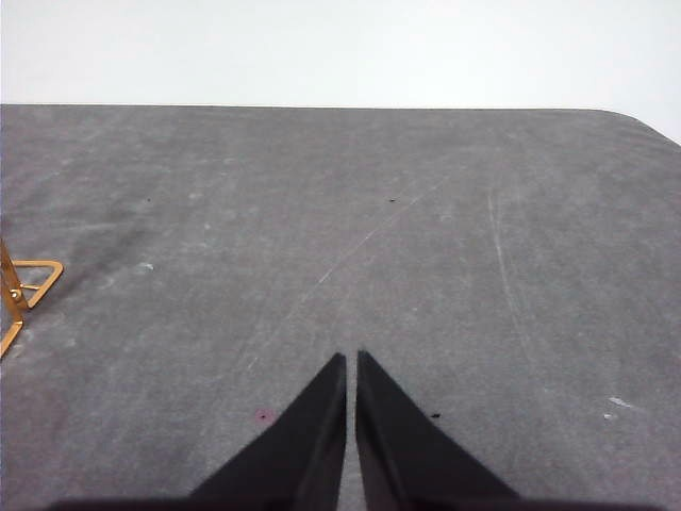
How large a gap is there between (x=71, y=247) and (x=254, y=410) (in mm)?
224

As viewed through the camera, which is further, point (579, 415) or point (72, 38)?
point (72, 38)

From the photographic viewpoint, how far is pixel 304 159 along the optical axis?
53.2cm

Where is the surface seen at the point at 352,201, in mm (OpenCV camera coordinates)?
(4, -49, 451)

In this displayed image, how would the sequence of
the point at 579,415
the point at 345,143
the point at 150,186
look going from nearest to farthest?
the point at 579,415 → the point at 150,186 → the point at 345,143

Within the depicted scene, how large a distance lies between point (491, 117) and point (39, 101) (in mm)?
629

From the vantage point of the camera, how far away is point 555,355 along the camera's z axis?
11.41 inches

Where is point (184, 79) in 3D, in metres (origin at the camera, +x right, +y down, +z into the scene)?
(-0.224, -0.239, 0.658)

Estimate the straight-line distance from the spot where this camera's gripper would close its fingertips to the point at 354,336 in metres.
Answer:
0.177

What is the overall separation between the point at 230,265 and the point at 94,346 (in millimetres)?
106

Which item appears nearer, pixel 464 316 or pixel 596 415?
pixel 596 415

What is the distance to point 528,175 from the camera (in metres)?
0.512

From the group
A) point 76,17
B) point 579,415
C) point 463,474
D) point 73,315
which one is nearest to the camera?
point 463,474

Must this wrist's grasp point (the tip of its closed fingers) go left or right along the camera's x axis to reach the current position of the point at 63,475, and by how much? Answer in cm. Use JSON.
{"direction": "left", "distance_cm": 13.1}

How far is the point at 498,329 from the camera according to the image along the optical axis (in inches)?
12.13

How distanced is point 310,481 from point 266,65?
65.5cm

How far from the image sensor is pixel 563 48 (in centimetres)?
65.1

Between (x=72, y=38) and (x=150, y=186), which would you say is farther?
(x=72, y=38)

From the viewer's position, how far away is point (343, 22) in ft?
2.054

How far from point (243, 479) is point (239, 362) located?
215 millimetres

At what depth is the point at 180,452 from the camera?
230 mm

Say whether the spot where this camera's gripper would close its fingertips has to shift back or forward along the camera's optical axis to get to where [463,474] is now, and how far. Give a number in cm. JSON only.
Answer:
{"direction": "back", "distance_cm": 5.2}

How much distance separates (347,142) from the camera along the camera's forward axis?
1.904 ft

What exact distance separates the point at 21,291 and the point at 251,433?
0.182 m

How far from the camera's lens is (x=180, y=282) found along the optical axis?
341 millimetres

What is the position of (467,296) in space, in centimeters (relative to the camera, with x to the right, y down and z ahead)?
(8.3, 3.0, 33.5)

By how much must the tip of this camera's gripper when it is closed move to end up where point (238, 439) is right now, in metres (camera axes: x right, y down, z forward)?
(-0.055, 0.061, 0.114)
